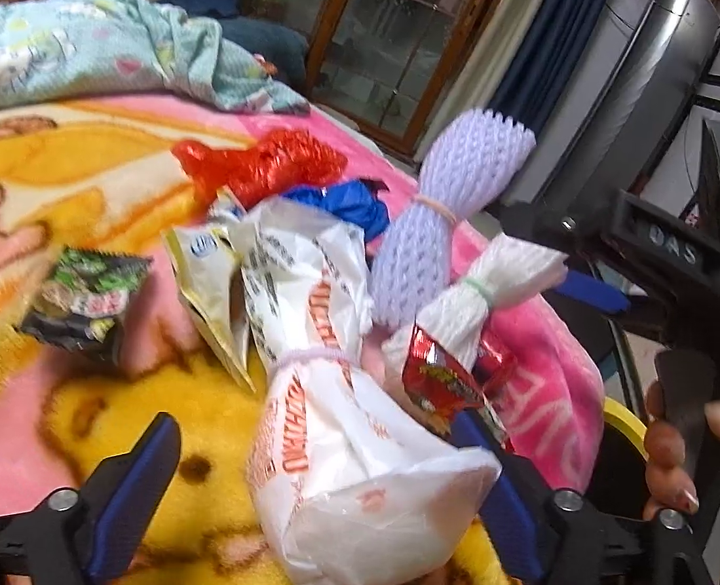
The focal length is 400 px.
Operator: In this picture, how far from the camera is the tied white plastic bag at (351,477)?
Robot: 8.9 centimetres
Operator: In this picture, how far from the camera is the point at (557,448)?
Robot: 20.6 centimetres
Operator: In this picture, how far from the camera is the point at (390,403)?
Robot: 12.0 centimetres
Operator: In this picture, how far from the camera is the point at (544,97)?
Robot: 174.6 centimetres
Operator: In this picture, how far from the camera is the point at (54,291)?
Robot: 13.2 centimetres
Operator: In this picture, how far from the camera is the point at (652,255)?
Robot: 11.8 centimetres
